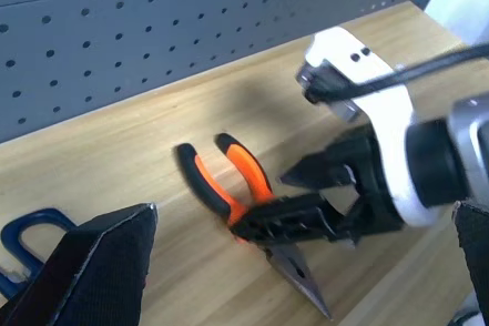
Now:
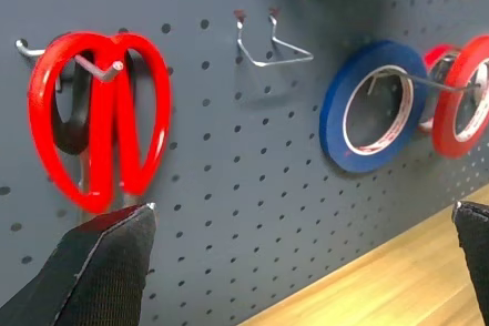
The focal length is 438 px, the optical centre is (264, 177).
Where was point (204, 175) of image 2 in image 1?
out of view
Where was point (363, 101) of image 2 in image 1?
out of view
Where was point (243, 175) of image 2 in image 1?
out of view
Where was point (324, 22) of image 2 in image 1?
out of view
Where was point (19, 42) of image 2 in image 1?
out of view
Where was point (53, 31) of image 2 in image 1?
out of view
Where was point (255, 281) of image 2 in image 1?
[121, 53]
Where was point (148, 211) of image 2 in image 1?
on the gripper
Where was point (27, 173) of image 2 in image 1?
out of view
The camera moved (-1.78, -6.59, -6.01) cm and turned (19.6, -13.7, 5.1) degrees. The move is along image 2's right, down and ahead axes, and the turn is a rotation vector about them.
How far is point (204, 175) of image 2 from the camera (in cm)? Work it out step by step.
Same point in image 1: out of view, so can't triangulate
Depth ≈ 30.7 cm
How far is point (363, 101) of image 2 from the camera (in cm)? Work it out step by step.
Same point in image 1: out of view, so can't triangulate
Depth ≈ 36.3 cm
